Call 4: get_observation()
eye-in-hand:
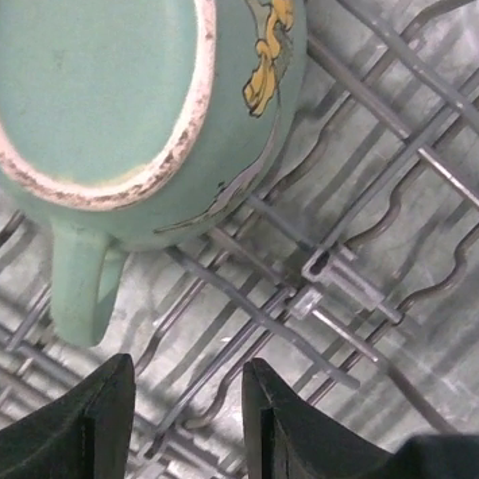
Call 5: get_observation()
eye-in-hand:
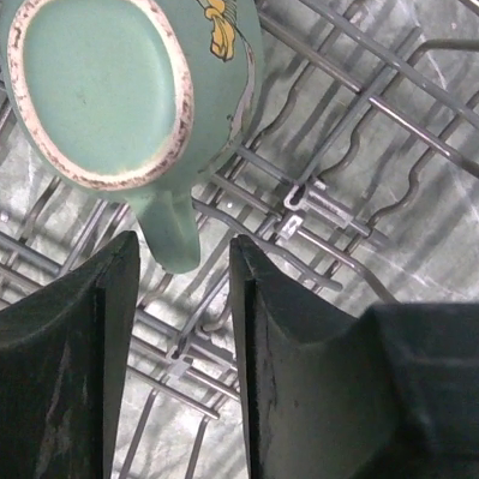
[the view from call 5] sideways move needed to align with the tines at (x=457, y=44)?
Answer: right: 86mm
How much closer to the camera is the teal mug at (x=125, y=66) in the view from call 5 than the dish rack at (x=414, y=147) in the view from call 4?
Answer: 63mm
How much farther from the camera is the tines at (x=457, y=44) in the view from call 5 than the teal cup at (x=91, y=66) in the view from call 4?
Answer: 62mm
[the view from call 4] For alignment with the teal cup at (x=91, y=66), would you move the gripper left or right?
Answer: left
